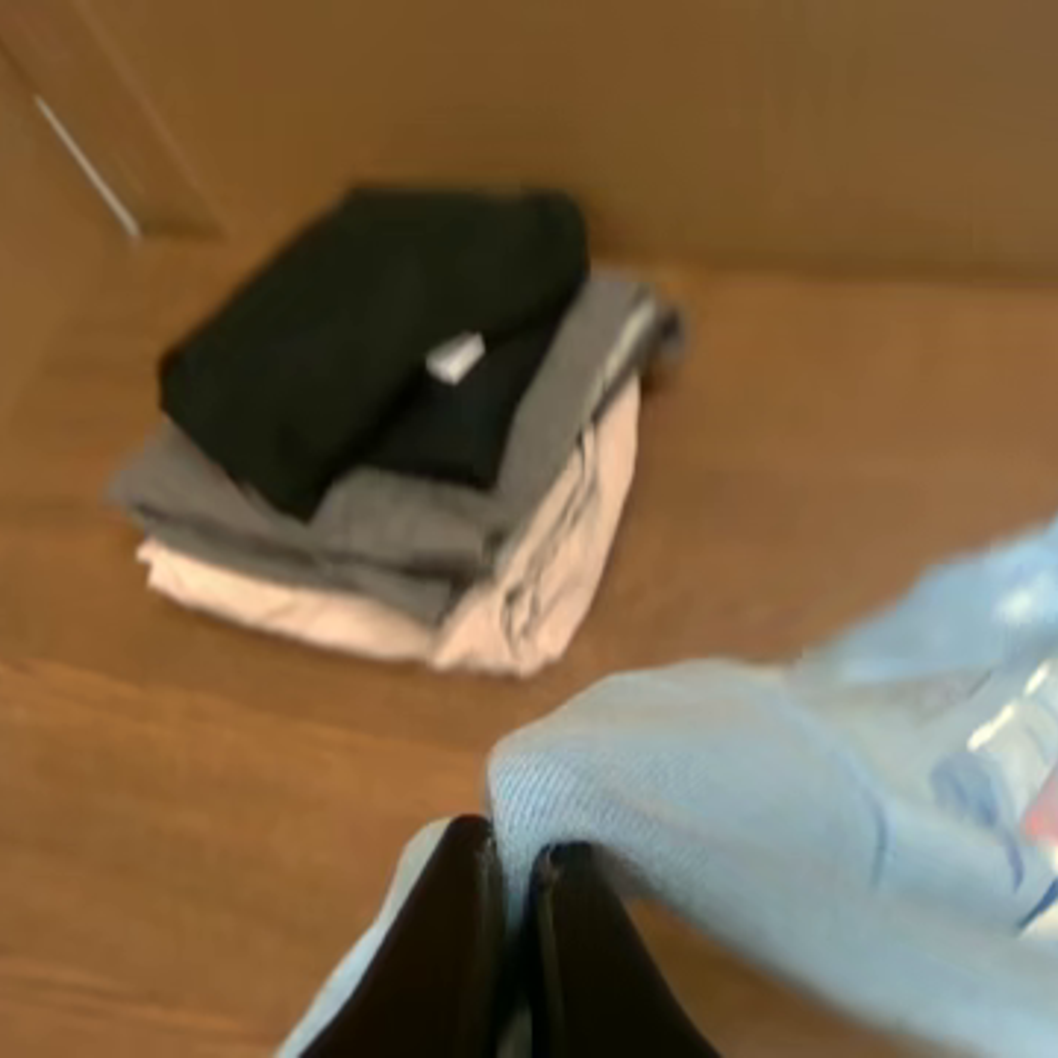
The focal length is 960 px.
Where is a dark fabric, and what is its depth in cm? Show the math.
Position in the image: (412, 268)
Edge pixels: (229, 473), (532, 194)
Size in the image = √((532 - 229)² + (473 - 194)²) = 412 px
Actual size ≈ 23.7 cm
Depth = focal length × actual size / size in the image = 960 × 23.7 / 412 = 55.2 cm
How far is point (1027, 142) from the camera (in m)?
0.539
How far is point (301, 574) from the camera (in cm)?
54.3
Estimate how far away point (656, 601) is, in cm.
56.9
